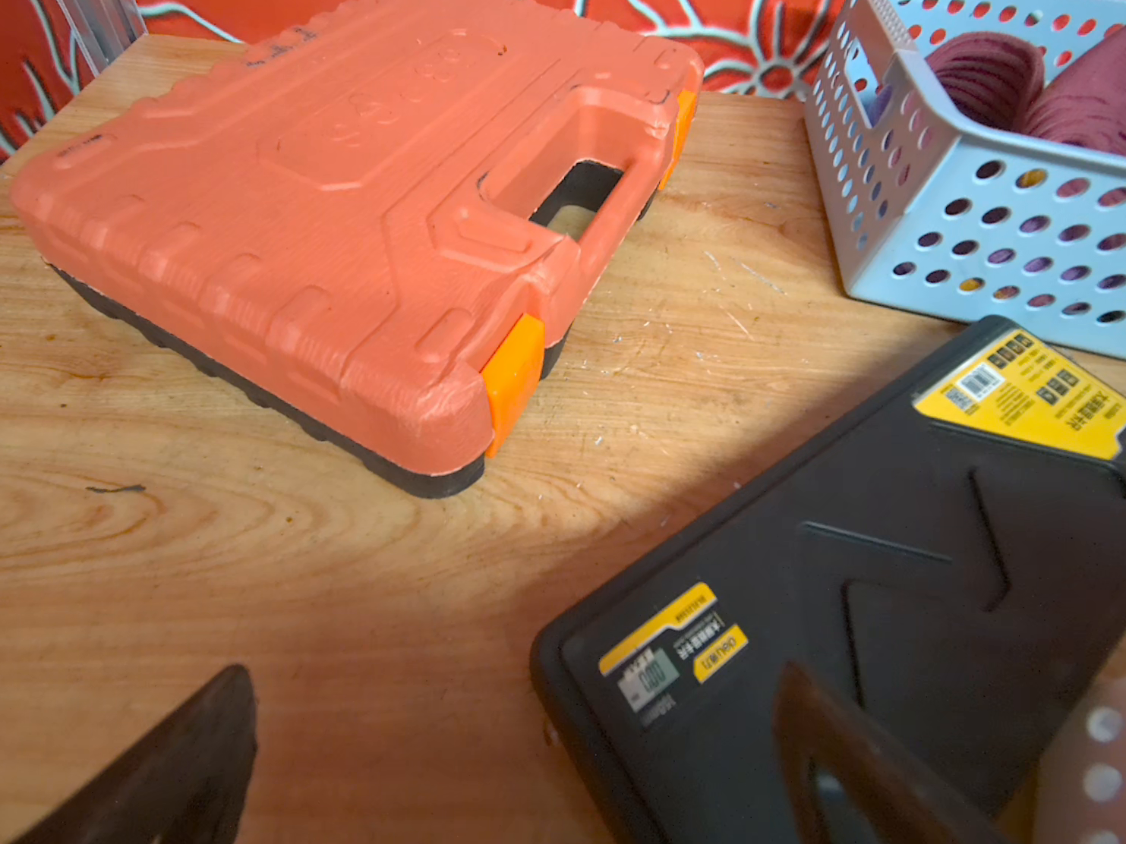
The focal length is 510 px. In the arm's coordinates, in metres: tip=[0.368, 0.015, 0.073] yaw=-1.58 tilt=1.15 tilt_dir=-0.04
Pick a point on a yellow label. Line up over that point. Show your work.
Yellow label: pixel (697, 598)
Where the gripper would land: (499, 734)
Offset right in the picture ≈ 0.054 m
Offset up in the picture ≈ 0.027 m
Picture right, in the arm's axes = (cos(yaw), sin(yaw)) = (cos(-1.58), sin(-1.58)) = (-0.009, -1.000)
Picture up, in the arm's axes = (-sin(yaw), cos(yaw)) = (1.000, -0.009)
Move = offset right × picture right + offset up × picture up = 0.054 × (-0.009, -1.000) + 0.027 × (1.000, -0.009) = (0.027, -0.054) m
Goal = tip + move = (0.368, 0.015) + (0.027, -0.054) = (0.395, -0.039) m
Length of the move = √(0.027² + (-0.054)²) = 0.060 m
Lined up before the move (within 0.02 m)? 0.060 ≥ 0.02, so no
